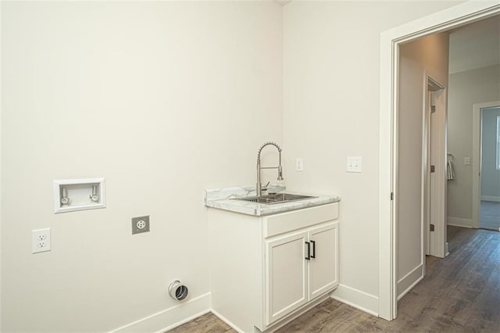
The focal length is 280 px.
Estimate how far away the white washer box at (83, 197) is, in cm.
163.4
